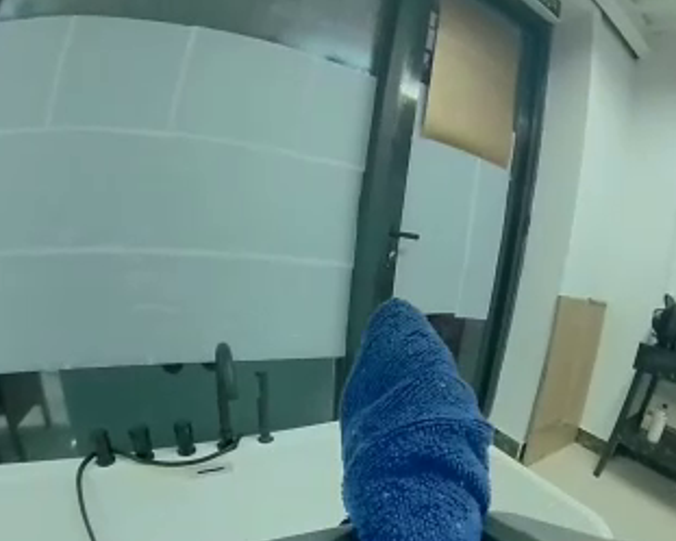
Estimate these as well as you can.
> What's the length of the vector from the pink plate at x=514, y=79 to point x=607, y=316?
No pink plate in this image
